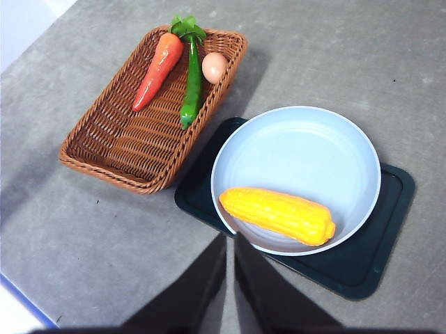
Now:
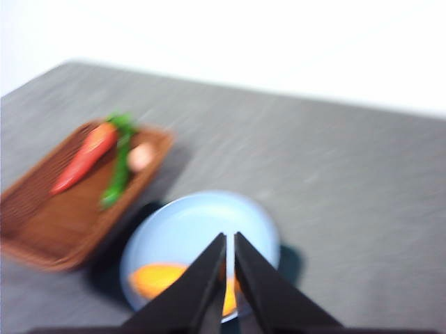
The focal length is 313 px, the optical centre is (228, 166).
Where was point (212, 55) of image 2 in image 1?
out of view
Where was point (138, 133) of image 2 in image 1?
[207, 38]
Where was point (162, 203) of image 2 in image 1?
[241, 118]
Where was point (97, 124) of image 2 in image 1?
[164, 29]
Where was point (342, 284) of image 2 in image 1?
out of view
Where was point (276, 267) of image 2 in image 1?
[378, 190]
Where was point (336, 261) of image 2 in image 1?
out of view
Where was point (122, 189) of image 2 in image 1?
[199, 103]
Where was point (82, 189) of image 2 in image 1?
[159, 105]
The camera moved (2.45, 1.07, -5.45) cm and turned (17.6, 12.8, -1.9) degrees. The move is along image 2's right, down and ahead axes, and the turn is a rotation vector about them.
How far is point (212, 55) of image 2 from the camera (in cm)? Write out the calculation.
Same point in image 1: out of view, so can't triangulate
Estimated depth: about 78.3 cm
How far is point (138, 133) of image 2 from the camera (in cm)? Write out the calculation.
Same point in image 1: (207, 38)
Lens distortion: small
Without the rotation = (207, 38) rotated by (-17.6, -12.8, 1.9) degrees = (141, 136)
Disparity in x = 141 - 138 = 3 px, too small to triangulate
Estimated depth: about 58.7 cm
